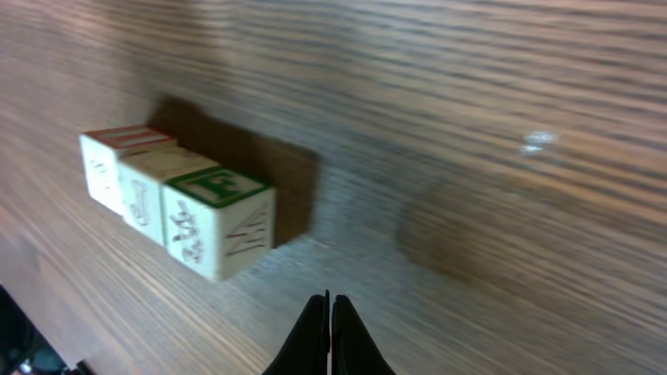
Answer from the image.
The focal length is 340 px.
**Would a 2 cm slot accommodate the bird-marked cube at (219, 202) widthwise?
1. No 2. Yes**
1

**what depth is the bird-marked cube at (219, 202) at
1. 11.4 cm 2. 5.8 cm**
1

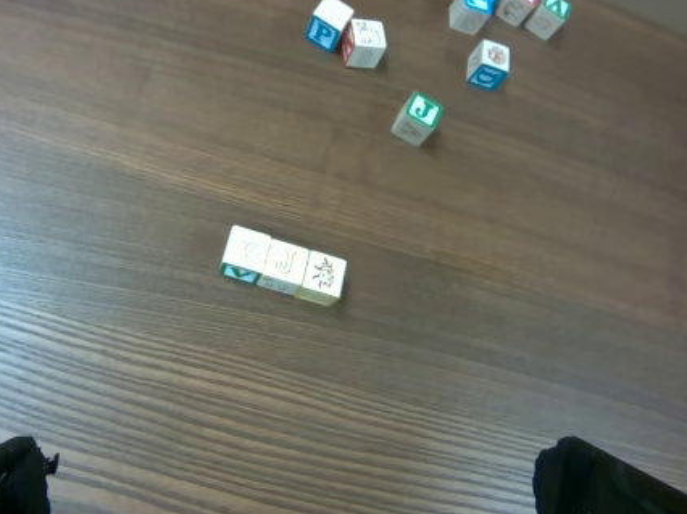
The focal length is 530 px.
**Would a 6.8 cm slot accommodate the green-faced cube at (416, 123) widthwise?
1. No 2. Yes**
2

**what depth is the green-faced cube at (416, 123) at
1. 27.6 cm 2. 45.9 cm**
2

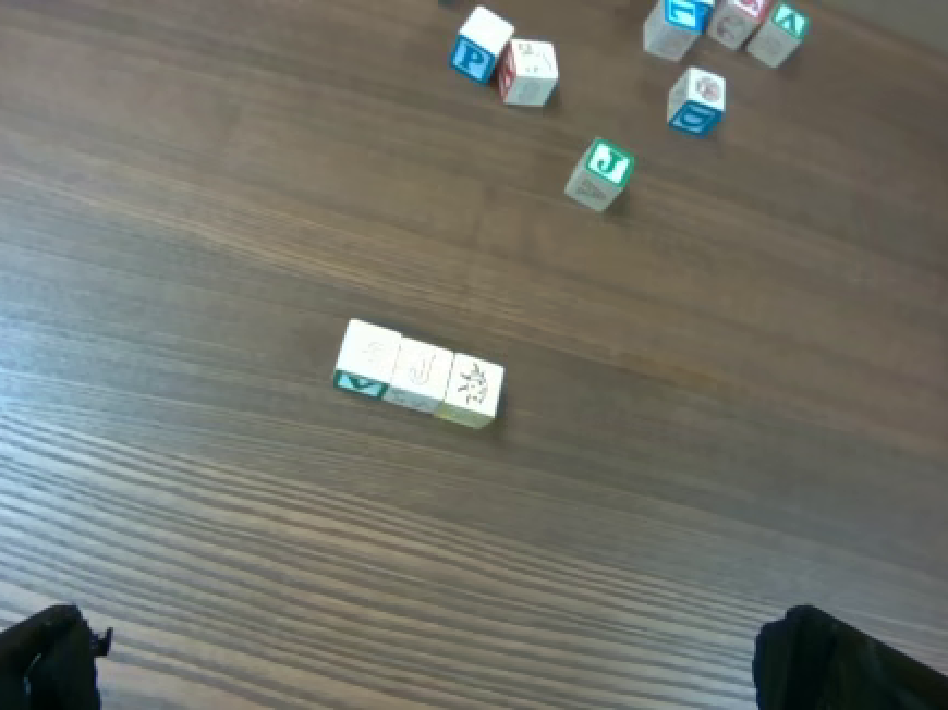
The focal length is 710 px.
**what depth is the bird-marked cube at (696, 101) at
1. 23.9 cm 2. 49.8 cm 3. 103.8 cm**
2

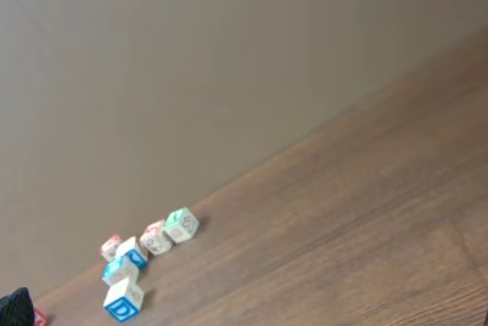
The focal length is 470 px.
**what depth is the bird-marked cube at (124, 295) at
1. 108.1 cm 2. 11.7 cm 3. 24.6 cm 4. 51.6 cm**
4

